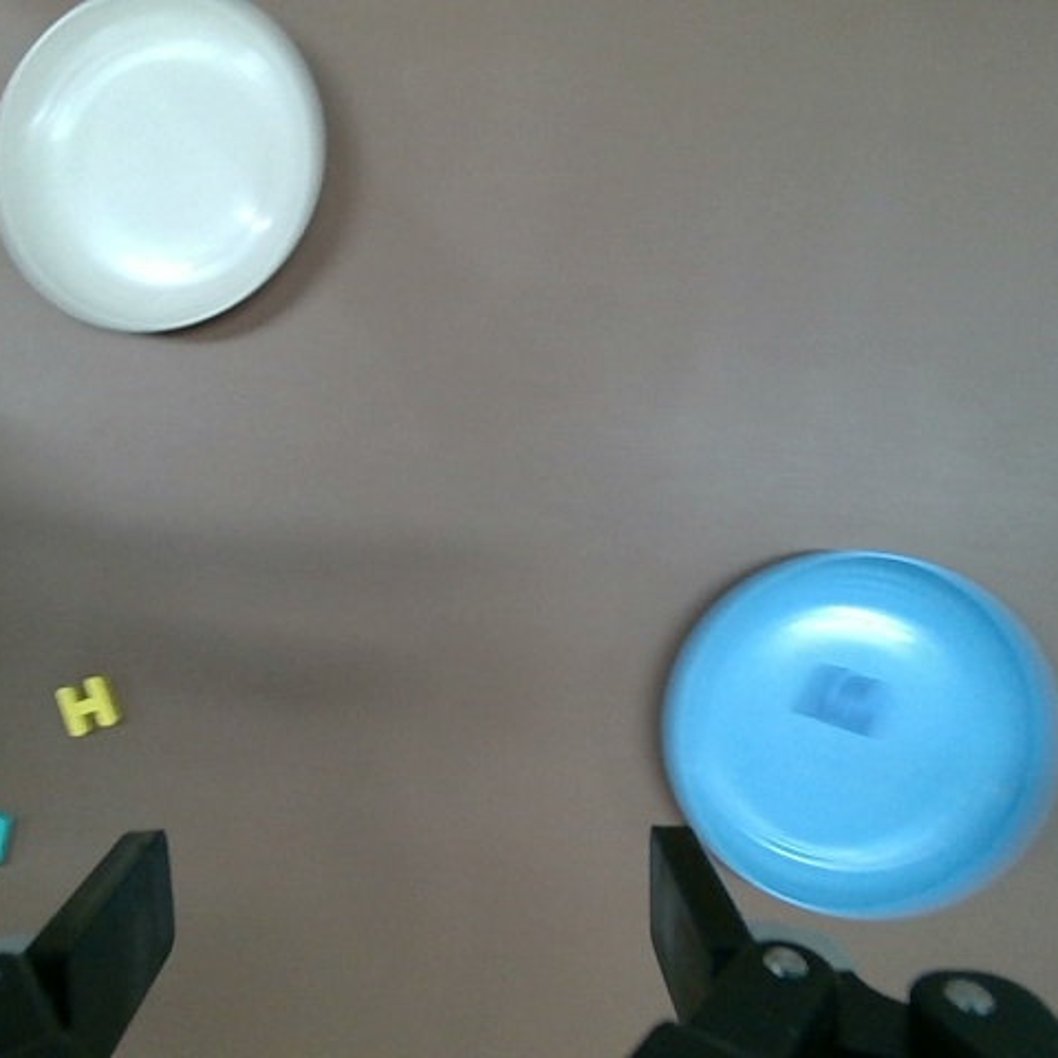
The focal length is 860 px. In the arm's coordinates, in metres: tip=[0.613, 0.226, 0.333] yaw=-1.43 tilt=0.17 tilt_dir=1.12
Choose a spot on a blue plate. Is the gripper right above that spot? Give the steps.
Blue plate: at (867, 743)
Going straight down, the gripper lands at: (525, 622)
Gap right in the picture ≈ 0.190 m
Gap up in the picture ≈ -0.066 m
Picture right, in the arm's axes = (cos(yaw), sin(yaw)) = (cos(-1.43), sin(-1.43)) = (0.140, -0.990)
Picture up, in the arm's axes = (-sin(yaw), cos(yaw)) = (0.990, 0.140)
Move = gap right × picture right + gap up × picture up = 0.190 × (0.140, -0.990) + (-0.066) × (0.990, 0.140) = (-0.039, -0.197) m
Goal = tip + move = (0.613, 0.226) + (-0.039, -0.197) = (0.574, 0.029) m
Length of the move = √((-0.039)² + (-0.197)²) = 0.201 m
Lined up (within 0.02 m)? 0.201 ≥ 0.02, so no
